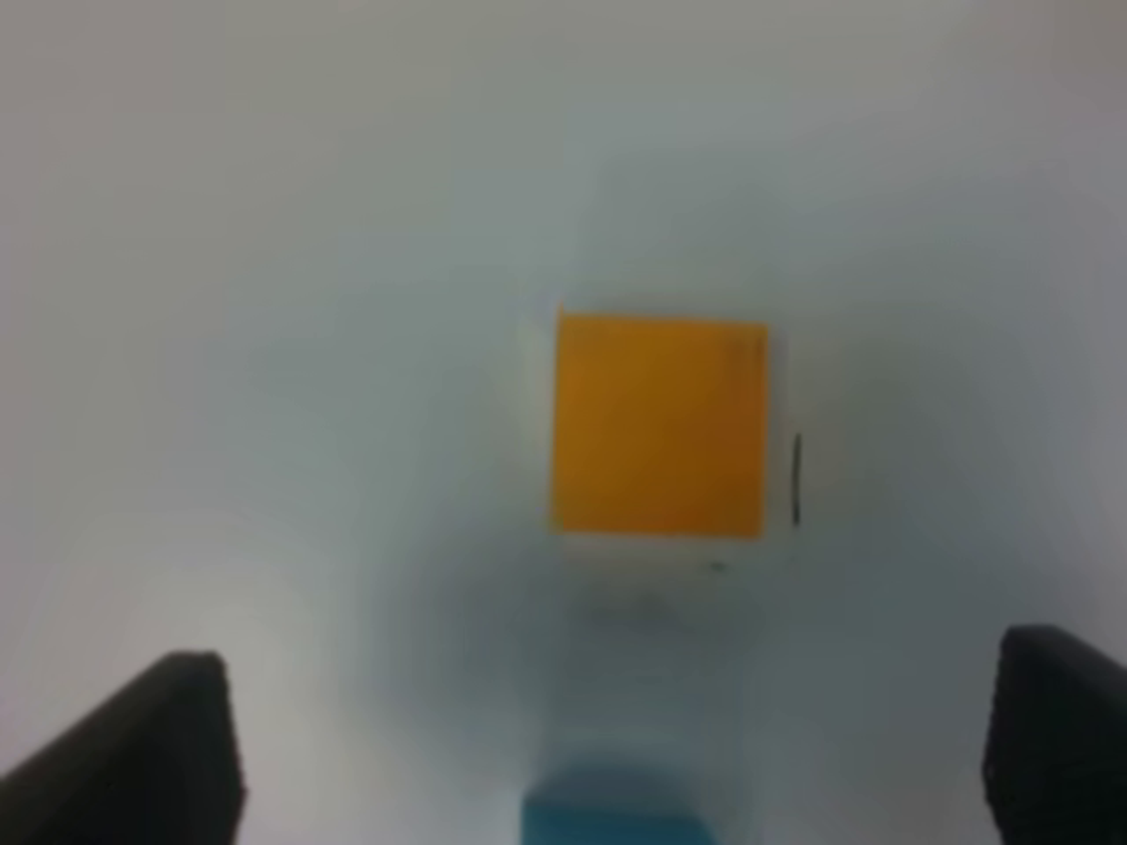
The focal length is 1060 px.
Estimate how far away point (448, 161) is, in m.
0.233
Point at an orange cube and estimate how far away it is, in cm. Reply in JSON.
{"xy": [662, 423], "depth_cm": 19.2}
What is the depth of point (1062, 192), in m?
0.238
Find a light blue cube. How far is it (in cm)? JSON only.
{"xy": [611, 819], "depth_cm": 22.1}
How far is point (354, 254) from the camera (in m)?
0.230
